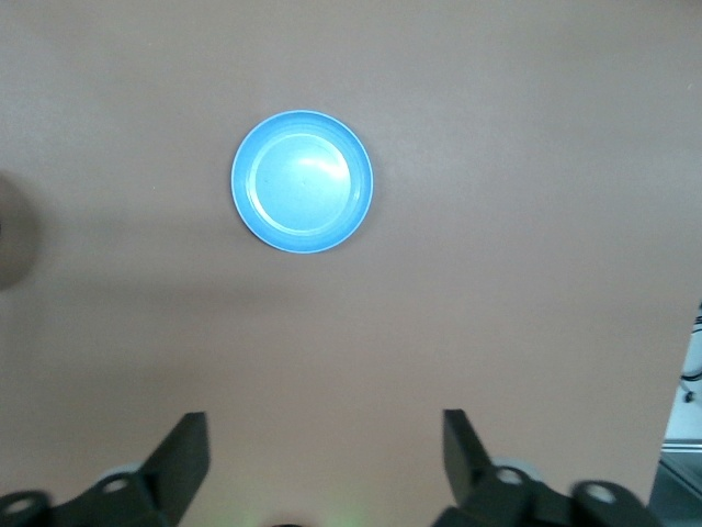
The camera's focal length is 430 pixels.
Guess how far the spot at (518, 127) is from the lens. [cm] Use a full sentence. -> The distance between the camera and the spot at (518, 127) comes out to 63.3 cm.
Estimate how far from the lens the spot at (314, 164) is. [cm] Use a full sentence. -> The z-distance from the camera to the spot at (314, 164) is 60.5 cm.
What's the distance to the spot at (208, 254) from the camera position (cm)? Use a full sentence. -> Relative to the camera, the spot at (208, 254) sits at a depth of 62.2 cm.
